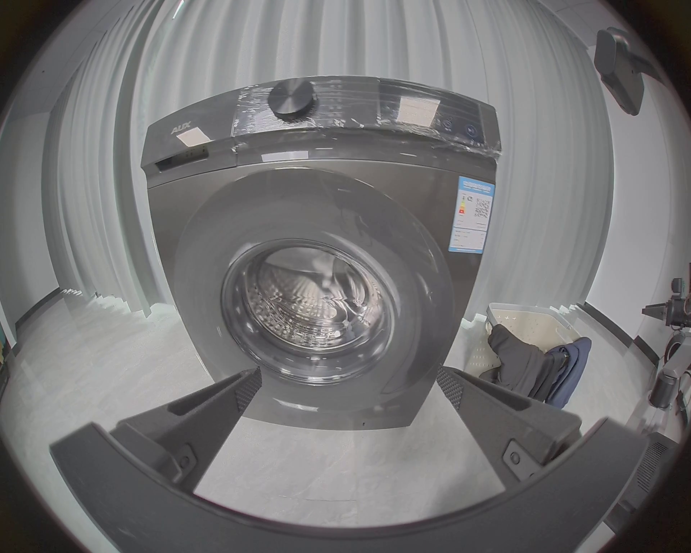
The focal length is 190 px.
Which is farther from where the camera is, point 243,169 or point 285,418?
point 285,418

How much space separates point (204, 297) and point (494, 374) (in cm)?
75.1

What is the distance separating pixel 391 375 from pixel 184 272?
408 millimetres

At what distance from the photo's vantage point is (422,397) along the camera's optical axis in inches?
16.39

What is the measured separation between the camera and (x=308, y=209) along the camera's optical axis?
0.238 meters

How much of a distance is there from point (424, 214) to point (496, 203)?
86.4 cm

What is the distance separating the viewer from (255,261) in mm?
296

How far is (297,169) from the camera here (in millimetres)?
216

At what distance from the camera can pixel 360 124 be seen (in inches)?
7.30

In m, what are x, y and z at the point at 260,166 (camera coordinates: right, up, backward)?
(-0.111, 0.144, -0.212)

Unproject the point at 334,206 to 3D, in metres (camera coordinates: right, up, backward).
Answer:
(-0.013, 0.088, -0.233)

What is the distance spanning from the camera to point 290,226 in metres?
0.249

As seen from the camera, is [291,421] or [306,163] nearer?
[306,163]

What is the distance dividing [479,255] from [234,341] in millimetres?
465

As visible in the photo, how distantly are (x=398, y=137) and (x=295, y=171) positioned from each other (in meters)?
0.137

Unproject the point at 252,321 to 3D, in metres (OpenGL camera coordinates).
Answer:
(-0.204, -0.102, -0.384)

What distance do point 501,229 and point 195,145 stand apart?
1155mm

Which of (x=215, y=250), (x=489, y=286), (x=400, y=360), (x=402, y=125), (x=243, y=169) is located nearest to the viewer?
(x=402, y=125)

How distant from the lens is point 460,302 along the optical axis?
0.970 ft

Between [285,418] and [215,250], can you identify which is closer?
[215,250]

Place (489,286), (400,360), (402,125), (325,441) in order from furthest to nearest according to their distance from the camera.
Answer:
(489,286), (325,441), (400,360), (402,125)

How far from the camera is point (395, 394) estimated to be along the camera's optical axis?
33.1 centimetres

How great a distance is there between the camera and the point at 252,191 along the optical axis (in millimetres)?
230
